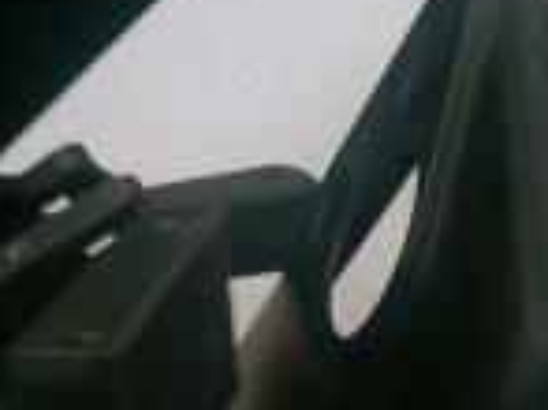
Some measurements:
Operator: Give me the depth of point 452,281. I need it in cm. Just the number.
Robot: 9.0
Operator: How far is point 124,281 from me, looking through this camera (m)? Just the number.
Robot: 0.085
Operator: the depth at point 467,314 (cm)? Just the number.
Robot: 8.5
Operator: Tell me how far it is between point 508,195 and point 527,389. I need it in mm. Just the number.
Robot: 23
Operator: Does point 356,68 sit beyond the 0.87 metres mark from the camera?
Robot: no
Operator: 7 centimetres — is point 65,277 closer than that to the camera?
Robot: no
